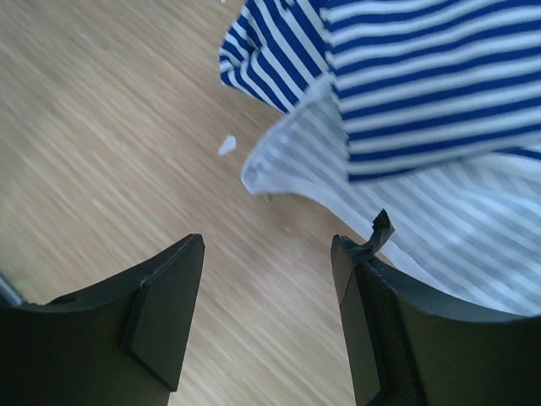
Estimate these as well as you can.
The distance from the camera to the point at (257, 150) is 198 millimeters.
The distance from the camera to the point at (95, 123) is 256 millimeters.
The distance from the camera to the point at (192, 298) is 132 millimeters.
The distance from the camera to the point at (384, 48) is 142 millimeters.
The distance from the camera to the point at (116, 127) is 251 millimeters.
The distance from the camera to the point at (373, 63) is 142 millimeters.
